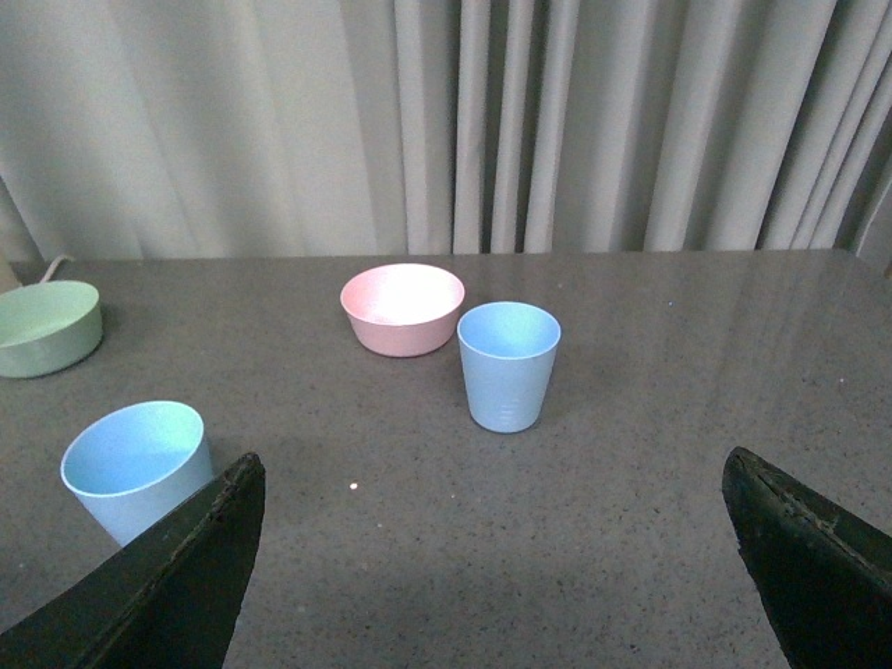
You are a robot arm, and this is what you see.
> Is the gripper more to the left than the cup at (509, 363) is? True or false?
true
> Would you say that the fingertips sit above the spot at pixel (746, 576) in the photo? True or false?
true
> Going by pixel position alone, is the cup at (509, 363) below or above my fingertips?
above
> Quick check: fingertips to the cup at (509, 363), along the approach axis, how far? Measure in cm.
25.2 cm
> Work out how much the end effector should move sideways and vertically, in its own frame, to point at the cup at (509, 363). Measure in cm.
right by 3.5 cm; down by 13.7 cm
